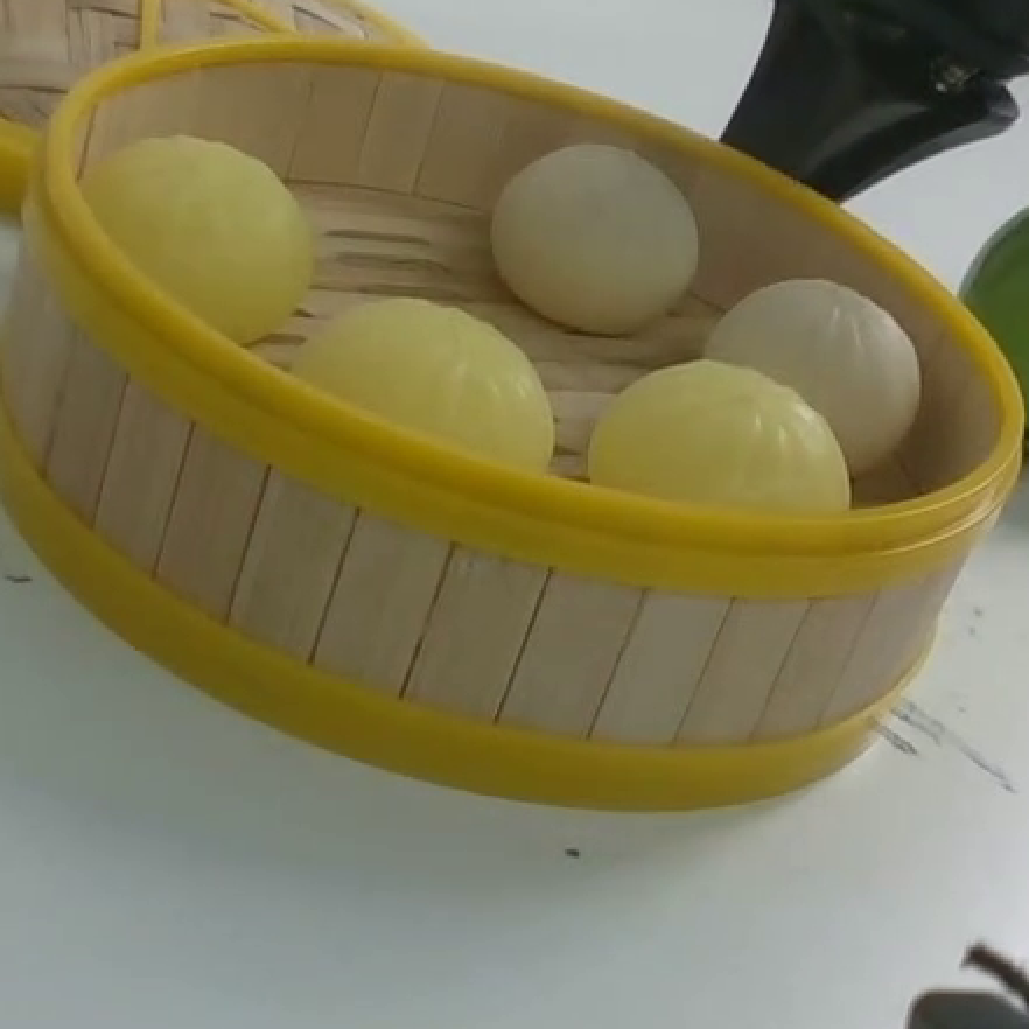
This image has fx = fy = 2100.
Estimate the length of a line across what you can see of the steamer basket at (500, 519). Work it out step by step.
Real size ≈ 20.1 cm
Opposite edges: (15, 273), (954, 586)
Apparent size = sqrt((954 - 15)^2 + (586 - 273)^2) = 990 px
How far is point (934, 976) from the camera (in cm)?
39.5
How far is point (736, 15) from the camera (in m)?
0.894
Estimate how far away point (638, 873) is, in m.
0.396
